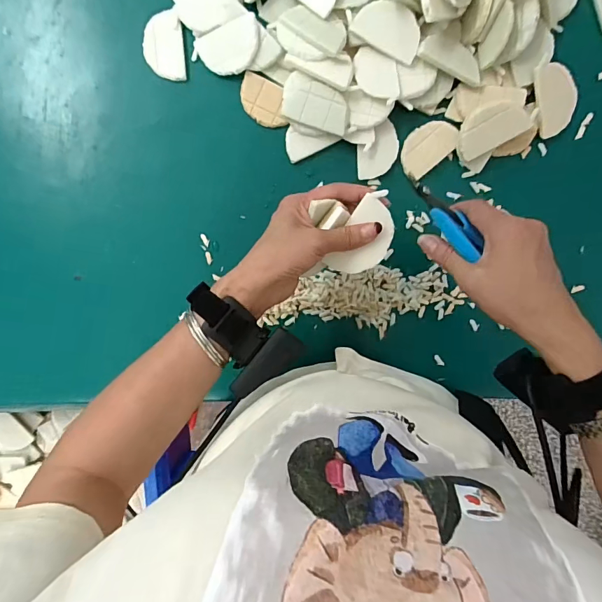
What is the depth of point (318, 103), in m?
0.408
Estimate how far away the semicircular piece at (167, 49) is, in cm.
43.0
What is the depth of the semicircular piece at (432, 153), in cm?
43.0
